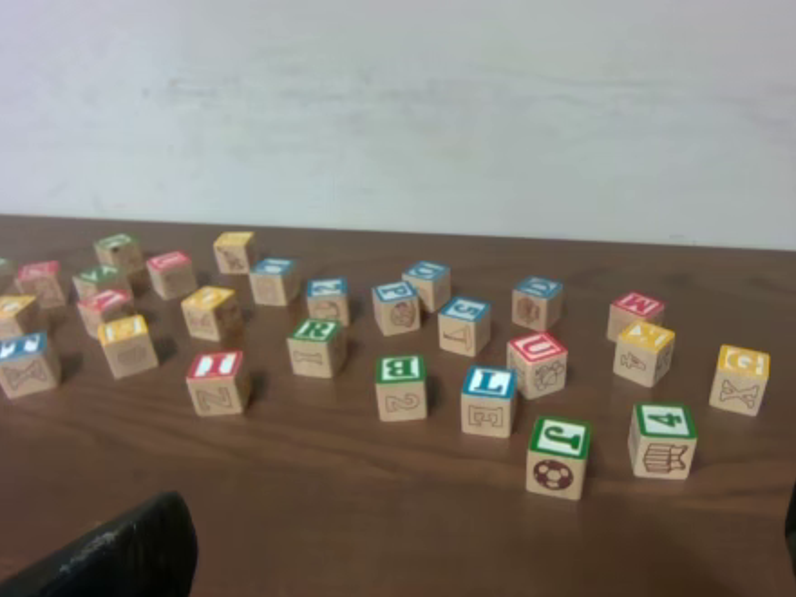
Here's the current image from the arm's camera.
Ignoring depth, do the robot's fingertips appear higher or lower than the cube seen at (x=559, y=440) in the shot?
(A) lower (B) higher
A

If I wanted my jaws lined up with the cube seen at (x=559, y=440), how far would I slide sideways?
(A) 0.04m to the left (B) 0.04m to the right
B

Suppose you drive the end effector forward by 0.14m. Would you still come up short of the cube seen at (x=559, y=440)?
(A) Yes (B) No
A

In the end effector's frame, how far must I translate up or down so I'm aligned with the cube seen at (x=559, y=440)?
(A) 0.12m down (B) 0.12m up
A

